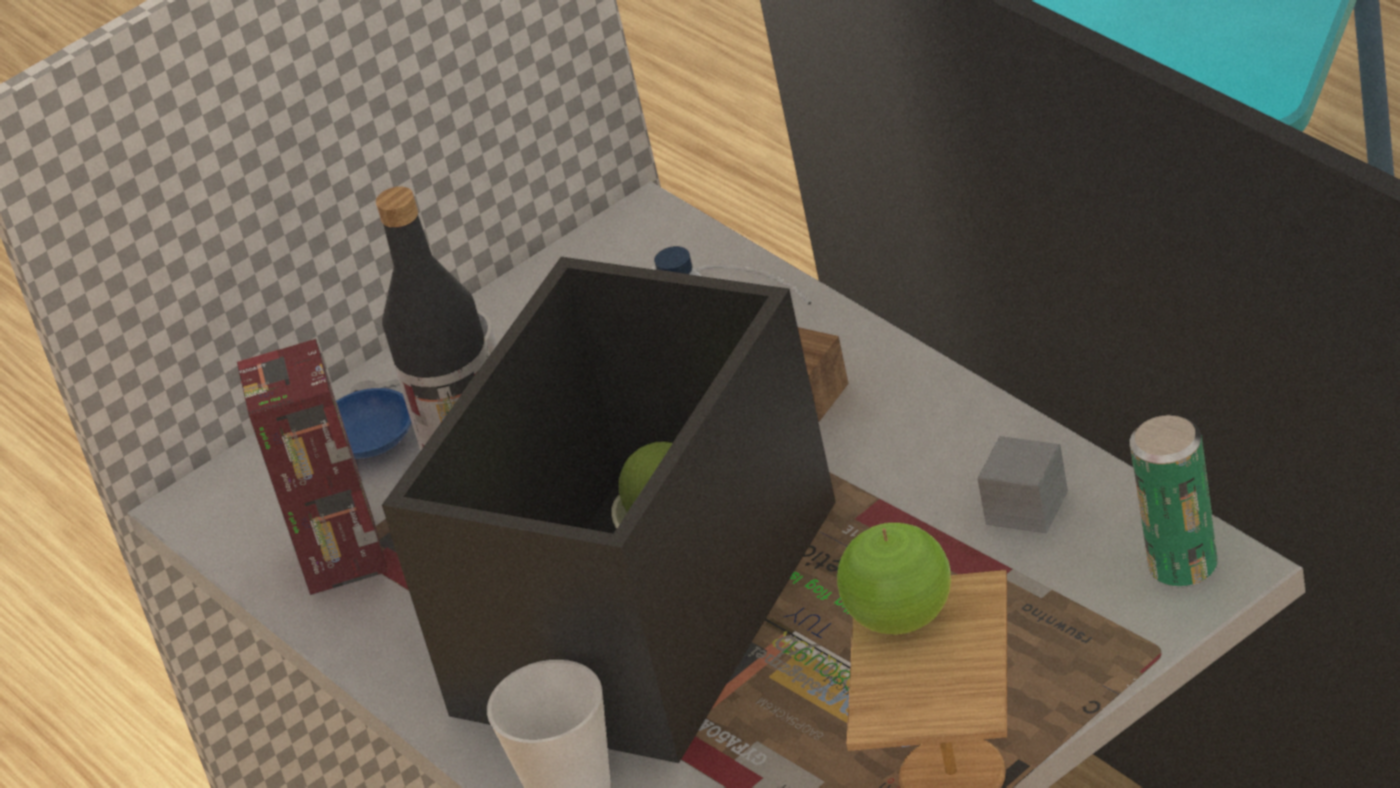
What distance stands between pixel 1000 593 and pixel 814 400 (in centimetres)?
41.5

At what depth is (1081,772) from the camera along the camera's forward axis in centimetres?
365.0

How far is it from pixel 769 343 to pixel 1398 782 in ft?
2.532

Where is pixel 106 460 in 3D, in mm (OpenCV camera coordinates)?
(-496, 56, 3119)

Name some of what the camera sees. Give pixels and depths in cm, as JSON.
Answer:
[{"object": "can", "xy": [1174, 501], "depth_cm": 278.2}, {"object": "bowl", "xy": [374, 420], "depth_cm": 317.9}]

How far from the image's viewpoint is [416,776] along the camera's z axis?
138.24 inches

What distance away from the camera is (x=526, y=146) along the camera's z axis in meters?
3.273

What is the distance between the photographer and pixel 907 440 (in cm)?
303.6

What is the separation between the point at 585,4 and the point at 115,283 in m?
0.494

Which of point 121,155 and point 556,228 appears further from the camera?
point 556,228

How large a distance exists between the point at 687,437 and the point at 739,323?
17.4 centimetres

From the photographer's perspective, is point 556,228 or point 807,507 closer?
point 807,507

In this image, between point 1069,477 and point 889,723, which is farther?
point 1069,477

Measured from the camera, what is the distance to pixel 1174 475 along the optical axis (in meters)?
2.767

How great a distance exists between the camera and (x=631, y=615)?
106.47 inches

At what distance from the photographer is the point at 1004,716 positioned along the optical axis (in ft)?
8.503

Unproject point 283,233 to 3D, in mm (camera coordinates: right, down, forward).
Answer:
(-350, -135, 3140)

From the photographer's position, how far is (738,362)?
279.7 cm
